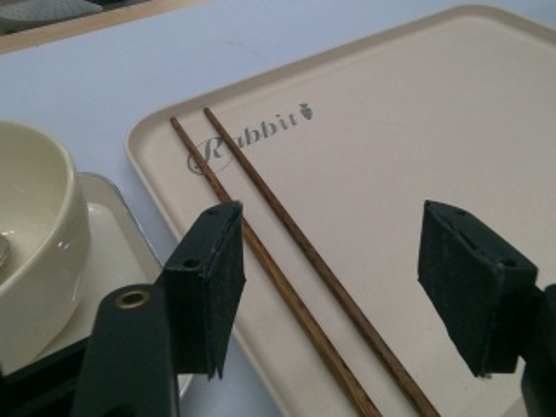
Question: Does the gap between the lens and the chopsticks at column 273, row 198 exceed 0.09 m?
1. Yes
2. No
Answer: 1.

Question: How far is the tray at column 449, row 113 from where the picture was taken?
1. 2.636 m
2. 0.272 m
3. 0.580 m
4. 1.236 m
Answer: 2.

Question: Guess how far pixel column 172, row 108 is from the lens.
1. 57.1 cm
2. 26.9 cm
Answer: 2.

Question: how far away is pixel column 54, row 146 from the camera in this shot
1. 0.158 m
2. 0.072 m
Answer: 1.

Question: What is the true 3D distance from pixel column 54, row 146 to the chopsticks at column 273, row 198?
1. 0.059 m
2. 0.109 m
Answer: 2.

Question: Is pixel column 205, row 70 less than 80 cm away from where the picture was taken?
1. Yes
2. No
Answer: 1.

